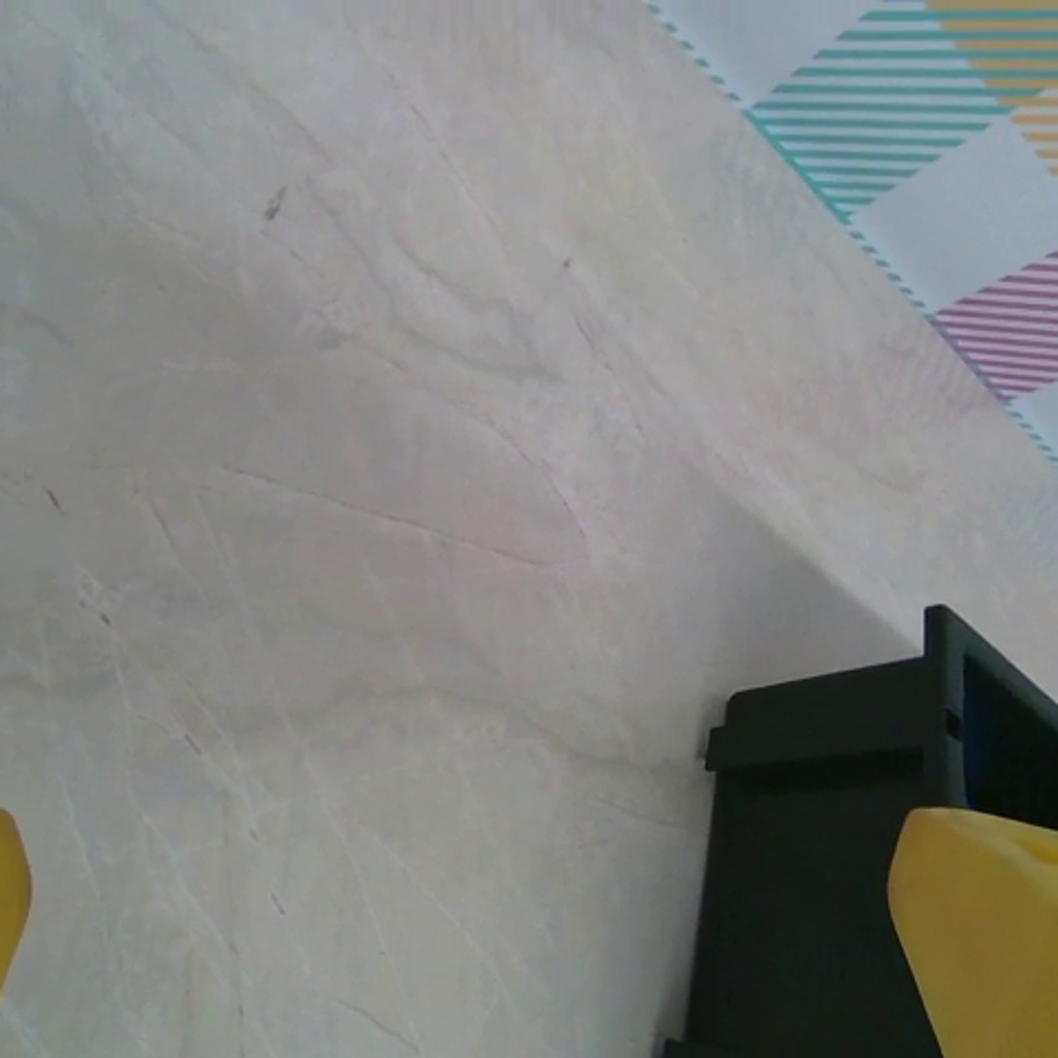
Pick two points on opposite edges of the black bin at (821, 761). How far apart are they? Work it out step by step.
Physical span ≈ 13.6 cm
Edge pixels: (687, 1018), (1034, 686)
Span in pixels = √((1034 − 687)² + (1018 − 686)²) = 480 px
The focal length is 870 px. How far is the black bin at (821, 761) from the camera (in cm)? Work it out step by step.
Depth = focal length × physical span / span in pixels = 870 × 13.6 / 480 = 24.6 cm
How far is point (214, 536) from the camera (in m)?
0.203
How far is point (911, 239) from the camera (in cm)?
49.0
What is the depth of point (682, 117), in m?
0.396
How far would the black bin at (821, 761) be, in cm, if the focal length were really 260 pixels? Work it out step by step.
Depth = focal length × physical span / span in pixels = 260 × 13.6 / 480 = 7.4 cm
